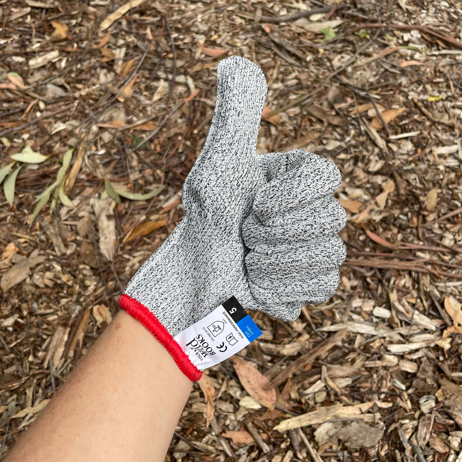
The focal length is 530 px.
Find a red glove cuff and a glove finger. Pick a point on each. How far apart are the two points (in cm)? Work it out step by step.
Red glove cuff: pixel (160, 335), depth ≈ 28.7 cm
Glove finger: pixel (236, 109), depth ≈ 30.6 cm
Gap in the image plane ≈ 13.4 cm
Depth gap = 30.6 - 28.7 = 1.9 cm
Straight-line distance = √(gap in the image plane² + depth gap²) = √(13.4² + 1.9²) = 13.5 cm
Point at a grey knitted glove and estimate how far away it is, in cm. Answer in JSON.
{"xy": [241, 225], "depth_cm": 31.0}
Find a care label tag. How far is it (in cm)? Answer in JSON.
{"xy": [218, 335], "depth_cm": 29.3}
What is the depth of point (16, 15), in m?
0.438
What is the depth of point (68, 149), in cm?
41.1
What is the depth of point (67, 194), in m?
0.400
